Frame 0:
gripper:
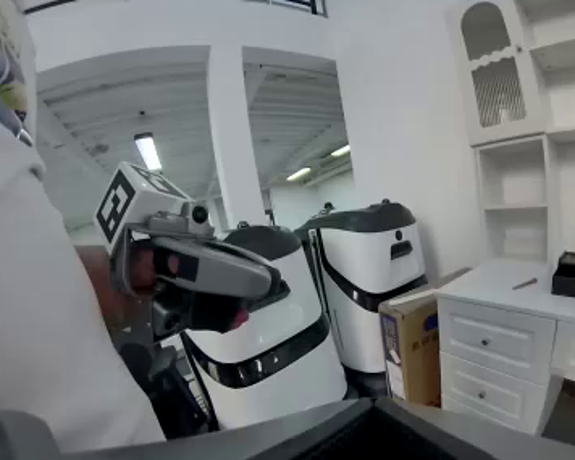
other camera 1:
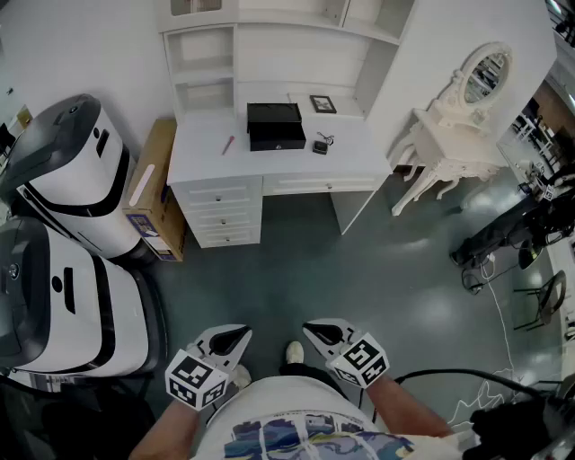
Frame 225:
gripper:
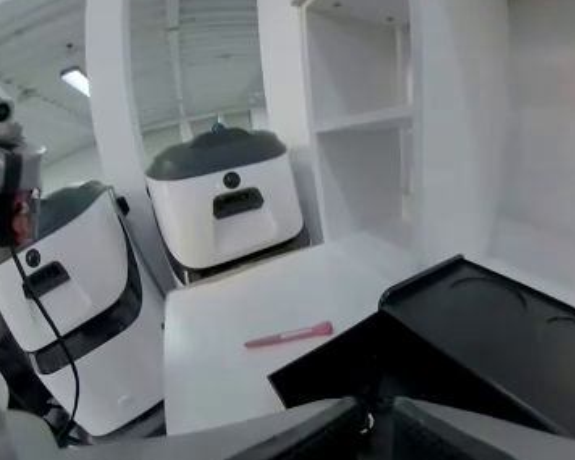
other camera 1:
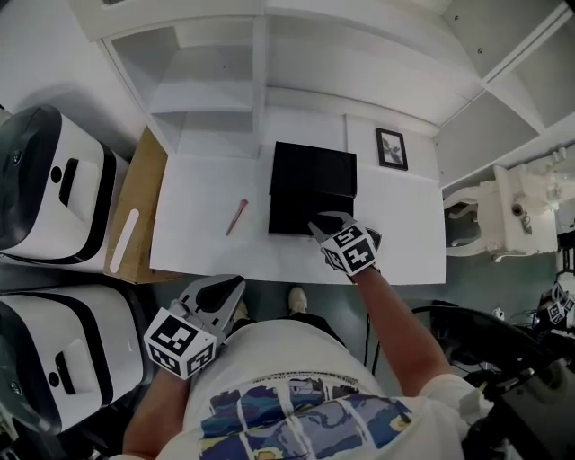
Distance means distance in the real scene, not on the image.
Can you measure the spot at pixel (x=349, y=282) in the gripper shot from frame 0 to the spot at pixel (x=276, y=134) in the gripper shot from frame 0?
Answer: 334.3 centimetres.
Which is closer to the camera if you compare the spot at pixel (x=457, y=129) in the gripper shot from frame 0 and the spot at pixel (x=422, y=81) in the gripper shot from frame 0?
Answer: The spot at pixel (x=457, y=129) in the gripper shot from frame 0.
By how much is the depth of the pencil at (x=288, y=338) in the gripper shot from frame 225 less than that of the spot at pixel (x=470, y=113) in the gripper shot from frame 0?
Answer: 46.0 centimetres.
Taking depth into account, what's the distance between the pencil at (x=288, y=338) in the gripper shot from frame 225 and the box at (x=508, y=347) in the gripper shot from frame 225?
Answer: 25.0 centimetres.
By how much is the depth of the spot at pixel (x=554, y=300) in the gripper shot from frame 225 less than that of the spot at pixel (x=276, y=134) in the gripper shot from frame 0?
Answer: 379.2 centimetres.
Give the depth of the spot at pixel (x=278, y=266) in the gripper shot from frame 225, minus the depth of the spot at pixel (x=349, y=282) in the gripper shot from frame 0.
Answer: -57.9 centimetres.
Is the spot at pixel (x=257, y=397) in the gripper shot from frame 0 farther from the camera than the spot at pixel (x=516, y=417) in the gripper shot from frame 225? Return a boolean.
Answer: True
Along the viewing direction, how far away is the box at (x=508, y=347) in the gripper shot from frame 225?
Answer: 12.0 centimetres.
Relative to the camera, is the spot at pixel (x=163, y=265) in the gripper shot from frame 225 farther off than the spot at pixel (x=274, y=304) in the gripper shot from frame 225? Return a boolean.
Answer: True
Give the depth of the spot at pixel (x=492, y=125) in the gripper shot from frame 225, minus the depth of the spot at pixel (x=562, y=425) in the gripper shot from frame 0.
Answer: -10.9 centimetres.
